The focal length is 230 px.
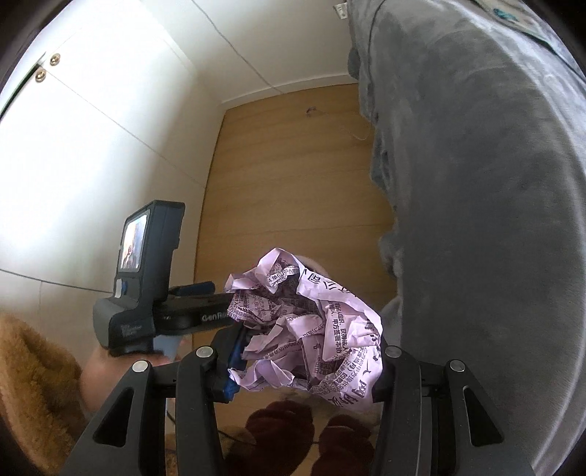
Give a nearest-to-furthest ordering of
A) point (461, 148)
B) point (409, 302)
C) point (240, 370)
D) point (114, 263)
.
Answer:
point (240, 370) → point (461, 148) → point (409, 302) → point (114, 263)

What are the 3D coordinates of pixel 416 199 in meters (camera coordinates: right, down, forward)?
(0.114, -0.047, 0.186)

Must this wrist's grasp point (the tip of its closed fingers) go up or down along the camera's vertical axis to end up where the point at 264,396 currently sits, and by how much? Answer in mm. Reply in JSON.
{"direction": "down", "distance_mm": 387}

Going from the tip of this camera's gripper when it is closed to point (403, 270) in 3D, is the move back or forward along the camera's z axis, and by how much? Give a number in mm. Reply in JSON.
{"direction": "forward", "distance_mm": 127}

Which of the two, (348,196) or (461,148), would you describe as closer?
(461,148)

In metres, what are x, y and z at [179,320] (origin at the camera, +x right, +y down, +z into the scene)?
(-0.073, 0.044, 0.123)

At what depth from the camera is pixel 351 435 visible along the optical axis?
0.35 metres

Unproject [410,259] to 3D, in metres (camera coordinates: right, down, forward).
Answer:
(0.126, 0.011, 0.225)

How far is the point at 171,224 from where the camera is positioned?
13.3 centimetres

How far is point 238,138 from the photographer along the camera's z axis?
792 millimetres

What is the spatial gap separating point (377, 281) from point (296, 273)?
49.7 cm

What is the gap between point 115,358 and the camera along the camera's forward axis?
0.09 m

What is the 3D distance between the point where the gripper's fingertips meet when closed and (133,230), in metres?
0.13

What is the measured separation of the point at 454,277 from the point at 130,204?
0.64m

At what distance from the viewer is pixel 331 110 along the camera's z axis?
27.53 inches

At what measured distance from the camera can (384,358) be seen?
0.07m

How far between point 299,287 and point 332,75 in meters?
0.94

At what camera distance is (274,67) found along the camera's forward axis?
654 mm

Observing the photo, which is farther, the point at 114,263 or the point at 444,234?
the point at 114,263

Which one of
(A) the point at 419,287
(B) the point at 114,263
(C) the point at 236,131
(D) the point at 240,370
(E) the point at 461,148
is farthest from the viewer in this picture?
(C) the point at 236,131

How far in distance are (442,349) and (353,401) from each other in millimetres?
124

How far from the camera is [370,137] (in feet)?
2.06

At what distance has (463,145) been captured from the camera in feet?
0.35

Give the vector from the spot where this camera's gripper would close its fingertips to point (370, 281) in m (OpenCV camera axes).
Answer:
(0.189, 0.042, 0.413)

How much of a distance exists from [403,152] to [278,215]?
1.596 feet

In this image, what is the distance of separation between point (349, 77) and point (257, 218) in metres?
0.67

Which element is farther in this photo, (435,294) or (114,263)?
(114,263)
